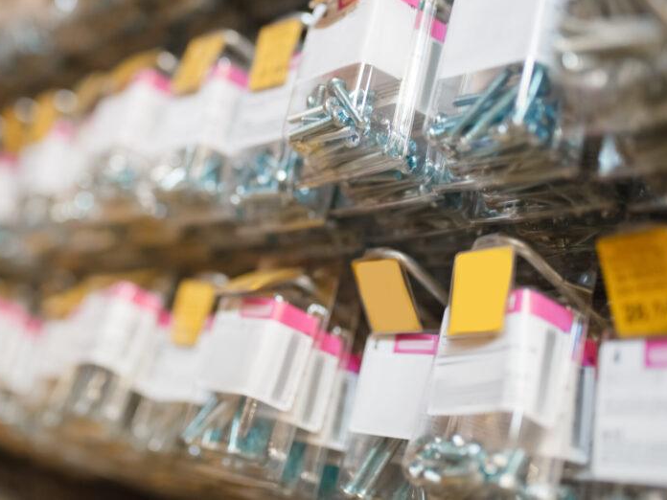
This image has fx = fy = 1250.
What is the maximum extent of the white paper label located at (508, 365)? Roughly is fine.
I'd say 7 cm.
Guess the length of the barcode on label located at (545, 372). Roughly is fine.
About 4 cm, I think.
